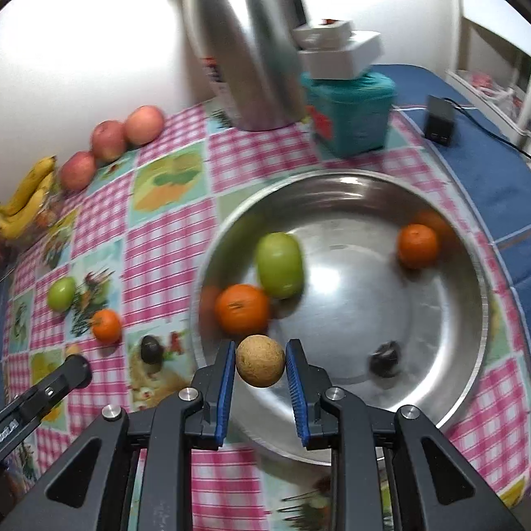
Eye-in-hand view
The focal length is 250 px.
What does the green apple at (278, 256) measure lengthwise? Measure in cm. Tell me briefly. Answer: close to 5.0 cm
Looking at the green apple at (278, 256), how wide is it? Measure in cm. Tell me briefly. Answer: The green apple at (278, 256): about 3.4 cm.
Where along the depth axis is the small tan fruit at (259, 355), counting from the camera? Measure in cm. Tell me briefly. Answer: The depth is 11.4 cm.
